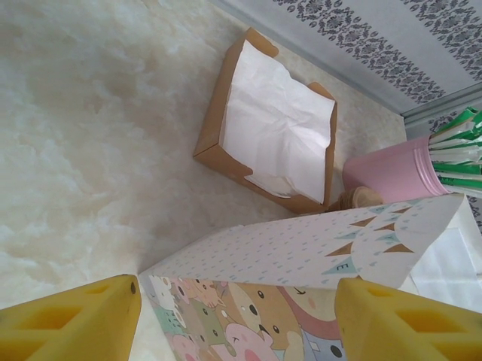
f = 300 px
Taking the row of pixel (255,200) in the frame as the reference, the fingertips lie below it.
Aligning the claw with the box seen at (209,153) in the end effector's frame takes 35 mm left and 56 mm down.
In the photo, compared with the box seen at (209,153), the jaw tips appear lower.
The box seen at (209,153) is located 281 mm from the end effector's fingertips.
